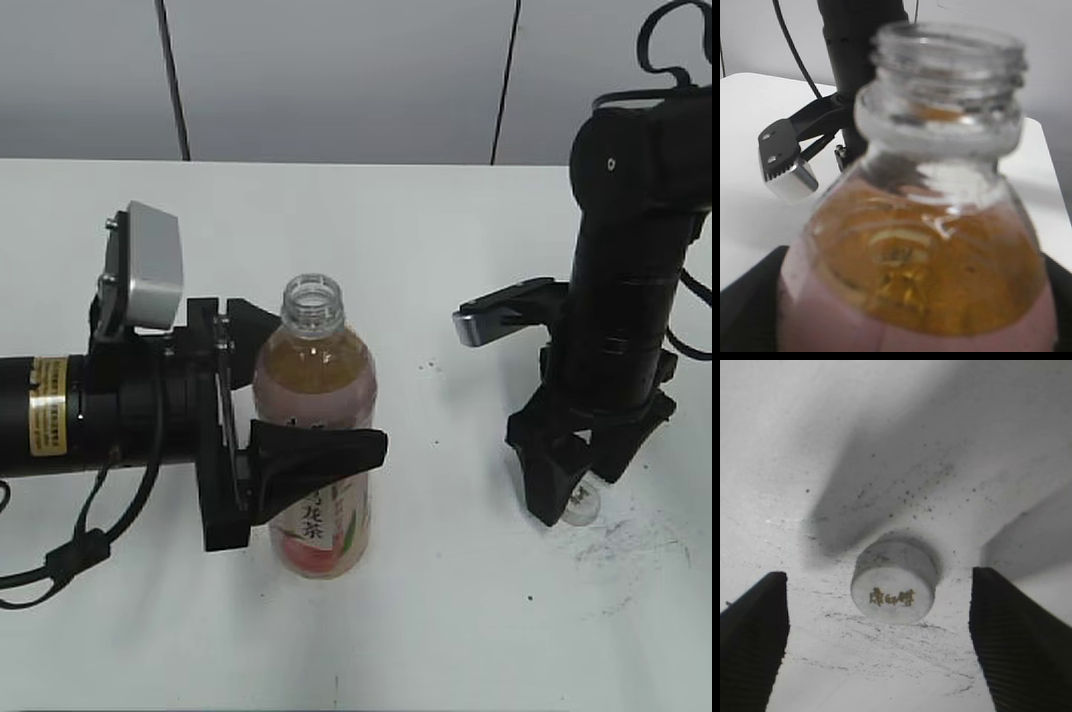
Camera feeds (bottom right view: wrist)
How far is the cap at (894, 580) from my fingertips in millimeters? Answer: 10mm.
